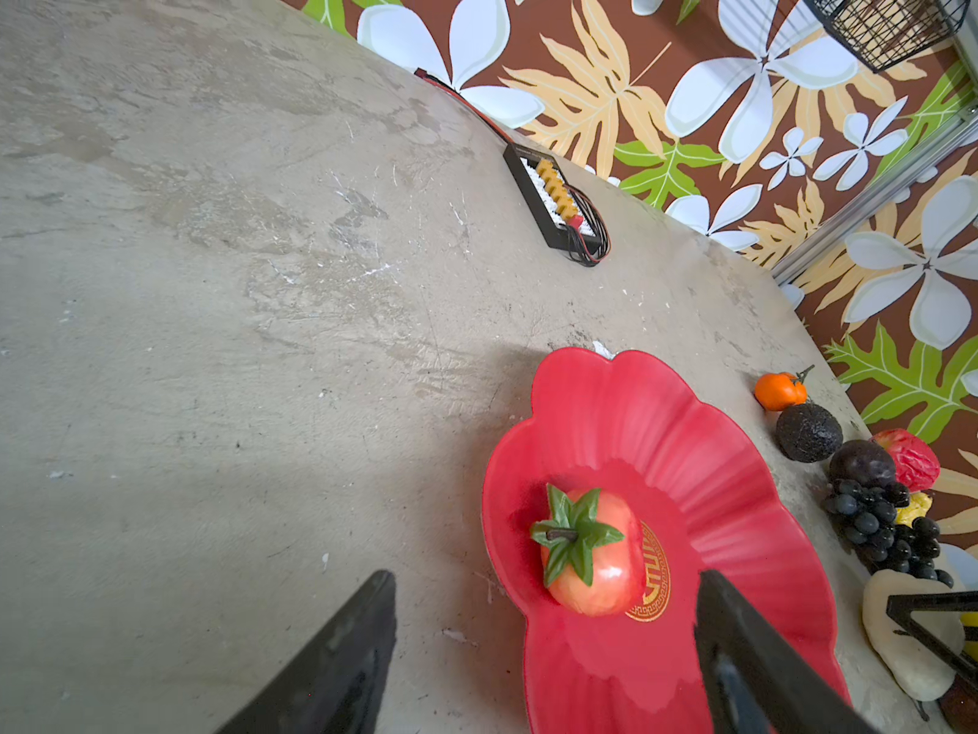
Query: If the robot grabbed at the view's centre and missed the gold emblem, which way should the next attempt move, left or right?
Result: right
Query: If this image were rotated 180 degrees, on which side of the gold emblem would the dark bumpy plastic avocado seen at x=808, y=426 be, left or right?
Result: left
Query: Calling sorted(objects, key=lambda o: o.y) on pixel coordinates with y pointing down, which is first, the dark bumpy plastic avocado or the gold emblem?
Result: the dark bumpy plastic avocado
